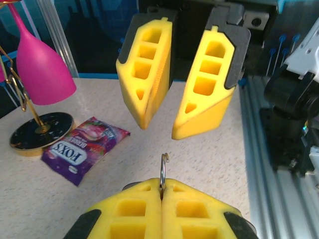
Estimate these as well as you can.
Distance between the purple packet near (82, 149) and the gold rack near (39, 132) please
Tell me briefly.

I'd say 16.5 centimeters.

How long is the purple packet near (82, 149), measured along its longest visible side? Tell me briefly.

I'd put the purple packet near (82, 149) at 15.3 centimeters.

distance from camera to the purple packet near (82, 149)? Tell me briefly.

40.7 centimeters.

